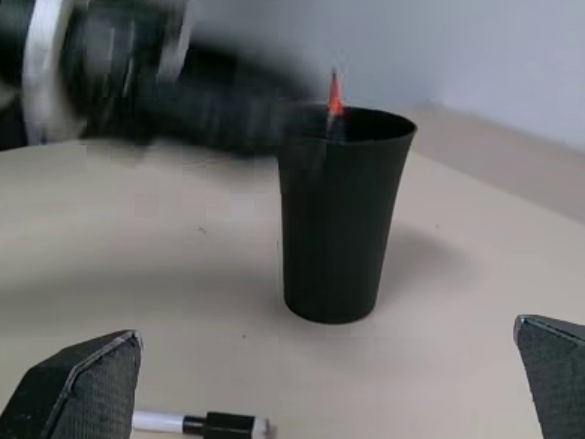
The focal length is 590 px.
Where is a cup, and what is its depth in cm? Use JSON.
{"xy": [316, 219], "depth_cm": 33.3}
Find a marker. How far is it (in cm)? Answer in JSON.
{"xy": [220, 429], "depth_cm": 27.2}
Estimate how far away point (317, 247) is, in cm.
34.3
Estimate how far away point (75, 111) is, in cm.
25.1
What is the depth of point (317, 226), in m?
0.34
